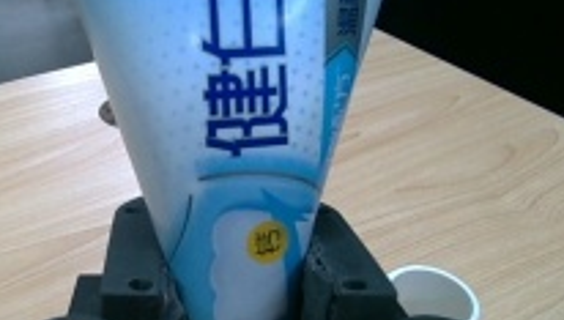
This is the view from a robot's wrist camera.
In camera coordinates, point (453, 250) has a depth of 0.322 metres.
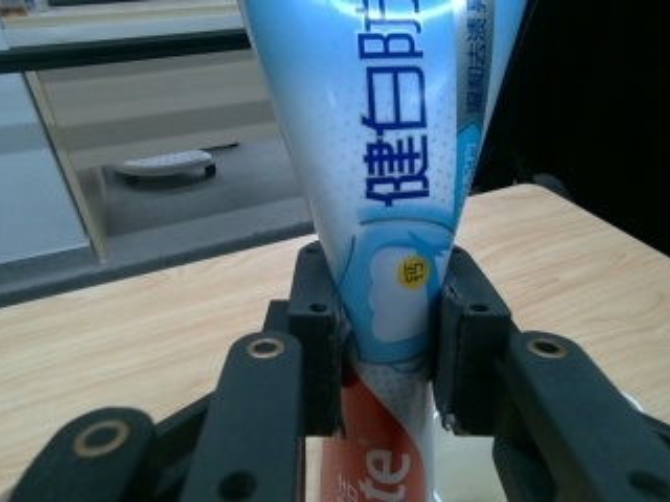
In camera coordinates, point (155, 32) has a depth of 1.118 metres.
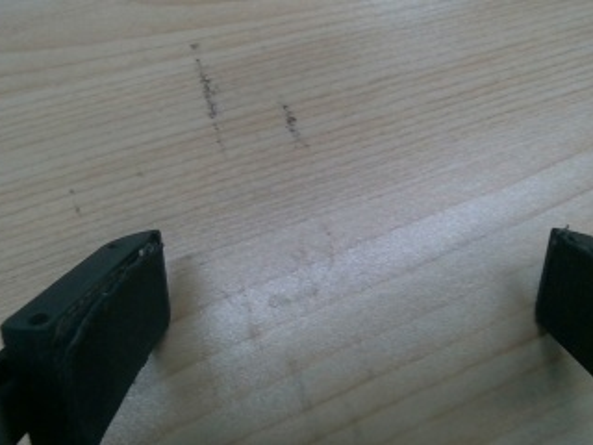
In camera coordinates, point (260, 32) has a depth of 0.131 metres.
